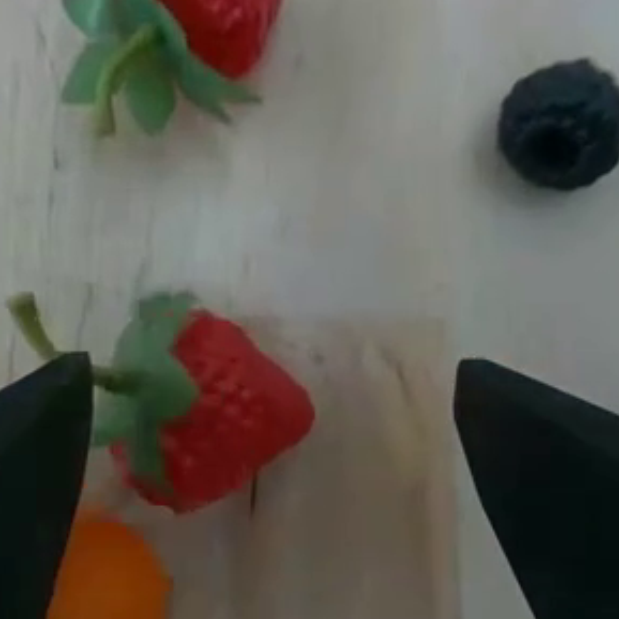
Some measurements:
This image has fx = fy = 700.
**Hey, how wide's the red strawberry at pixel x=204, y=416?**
30 millimetres

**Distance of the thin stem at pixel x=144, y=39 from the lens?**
116 millimetres

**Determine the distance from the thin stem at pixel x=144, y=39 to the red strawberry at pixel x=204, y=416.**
63 millimetres

